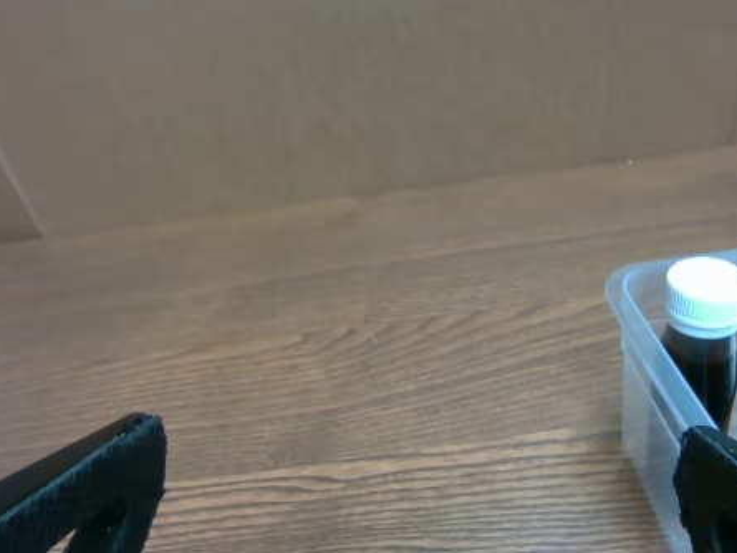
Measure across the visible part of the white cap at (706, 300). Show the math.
Physical size ≈ 3.3 cm
Opposite edges: (705, 338), (709, 257)
Size in pixels = √((709 - 705)² + (338 - 257)²) = 81 px
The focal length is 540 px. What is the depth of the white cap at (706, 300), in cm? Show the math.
Depth = focal length · physical size / size in pixels = 540 · 3.3 / 81 = 22.0 cm
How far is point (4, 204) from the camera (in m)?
0.60
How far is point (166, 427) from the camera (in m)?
0.34
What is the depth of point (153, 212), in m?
0.62
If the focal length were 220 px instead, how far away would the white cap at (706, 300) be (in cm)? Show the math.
Depth = focal length · physical size / size in pixels = 220 · 3.3 / 81 = 9.0 cm
